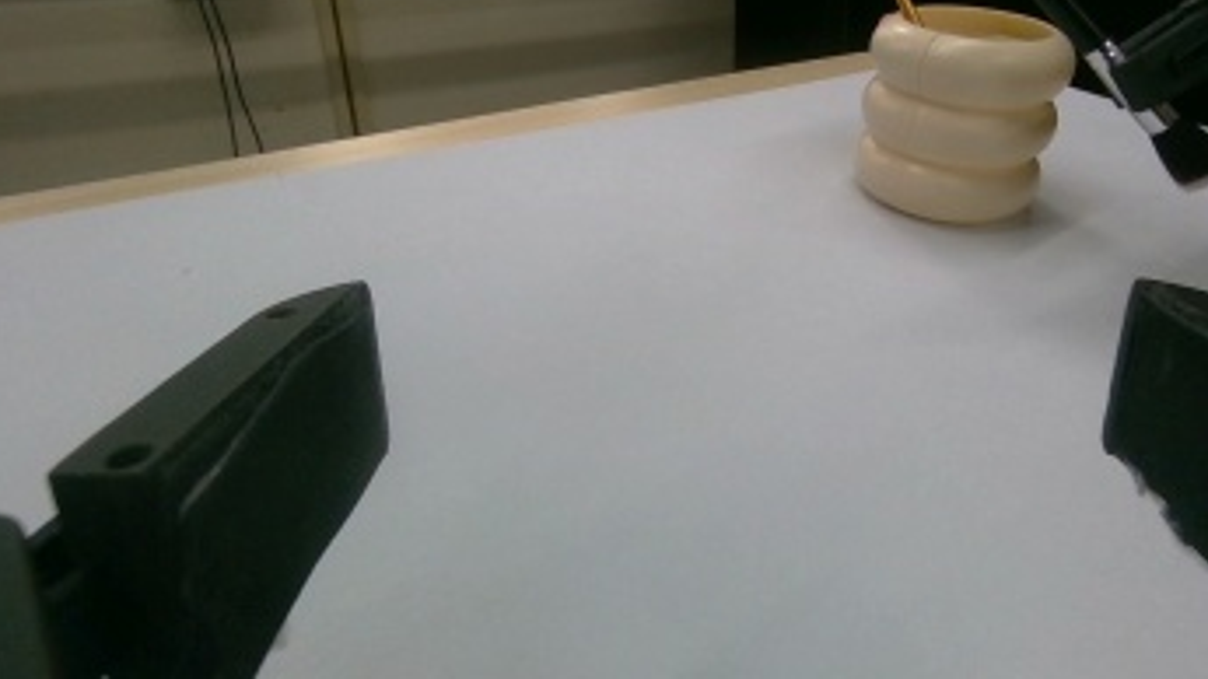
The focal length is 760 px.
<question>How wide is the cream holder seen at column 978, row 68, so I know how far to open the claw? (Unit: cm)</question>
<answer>Around 9.7 cm.</answer>
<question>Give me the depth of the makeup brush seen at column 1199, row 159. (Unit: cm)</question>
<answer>Around 30.9 cm.</answer>
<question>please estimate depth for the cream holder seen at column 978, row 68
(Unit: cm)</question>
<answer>Around 36.4 cm.</answer>
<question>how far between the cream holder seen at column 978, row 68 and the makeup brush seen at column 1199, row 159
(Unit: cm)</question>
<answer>Around 10.2 cm.</answer>
